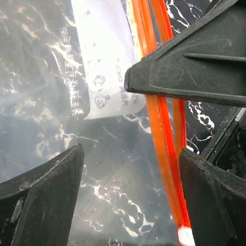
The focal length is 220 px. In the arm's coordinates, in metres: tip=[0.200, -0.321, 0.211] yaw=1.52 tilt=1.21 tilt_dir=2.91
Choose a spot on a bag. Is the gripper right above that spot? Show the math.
Bag: pixel (11, 92)
Where the gripper would land: (75, 173)
Offset right in the picture ≈ -0.100 m
Offset up in the picture ≈ 0.111 m
Picture right, in the arm's axes = (cos(yaw), sin(yaw)) = (cos(1.52), sin(1.52)) = (0.051, 0.999)
Picture up, in the arm's axes = (-sin(yaw), cos(yaw)) = (-0.999, 0.051)
Move = offset right × picture right + offset up × picture up = -0.100 × (0.051, 0.999) + 0.111 × (-0.999, 0.051) = (-0.116, -0.094) m
Target = tip + move = (0.200, -0.321) + (-0.116, -0.094) = (0.084, -0.415) m
Length of the move = √((-0.116)² + (-0.094)²) = 0.149 m
Lined up (within 0.02 m)? 0.149 ≥ 0.02, so no
